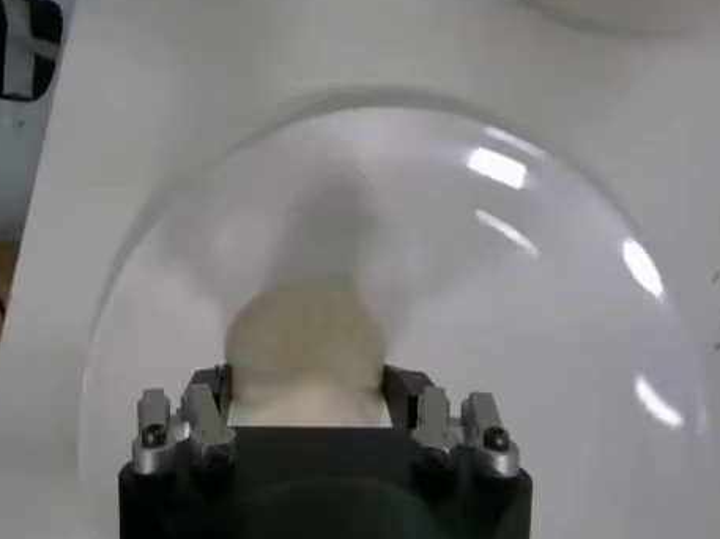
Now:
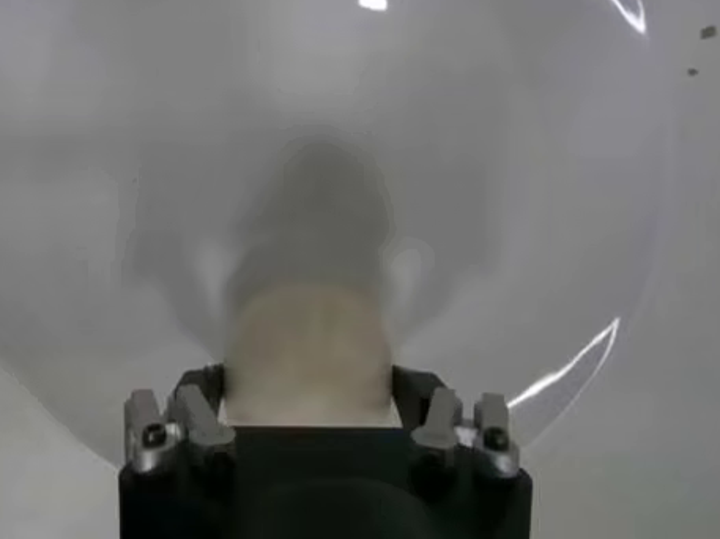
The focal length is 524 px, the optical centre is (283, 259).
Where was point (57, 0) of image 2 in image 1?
[189, 269]
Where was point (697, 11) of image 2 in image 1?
[719, 293]
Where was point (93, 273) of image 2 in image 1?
hidden
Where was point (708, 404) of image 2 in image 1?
out of view
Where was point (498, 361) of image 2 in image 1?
out of view
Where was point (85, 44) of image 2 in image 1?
[207, 302]
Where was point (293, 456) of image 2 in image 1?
on the gripper
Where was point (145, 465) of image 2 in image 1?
on the gripper
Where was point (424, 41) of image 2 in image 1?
[486, 311]
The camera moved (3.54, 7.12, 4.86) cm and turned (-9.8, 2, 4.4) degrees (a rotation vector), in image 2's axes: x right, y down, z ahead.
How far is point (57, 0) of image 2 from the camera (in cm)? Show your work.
In image 1: (189, 269)
Lens distortion: small
Corrected for the turn = (189, 269) rotated by (9.8, -2, -4.4) degrees = (166, 187)
Disparity in y = 187 - 0 = 187 px
Pixels from centre = 187 - 259 = -72 px
Depth = (focal length × move down - pixels from centre × move ahead) / disparity = (524 × 7.12 - (-72) × 4.86) / 187 = (3730.88 - (-349.92)) / 187 = 4080.8 / 187 = 21.8 cm
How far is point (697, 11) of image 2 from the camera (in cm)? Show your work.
In image 1: (719, 293)
Lens distortion: small
Corrected for the turn = (719, 293) rotated by (9.8, -2, -4.4) degrees = (690, 171)
Disparity in y = 171 - 11 = 160 px
Pixels from centre = 171 - 259 = -88 px
Depth = (focal length × move down - pixels from centre × move ahead) / disparity = (524 × 7.12 - (-88) × 4.86) / 160 = (3730.88 - (-427.68)) / 160 = 4158.56 / 160 = 26.0 cm
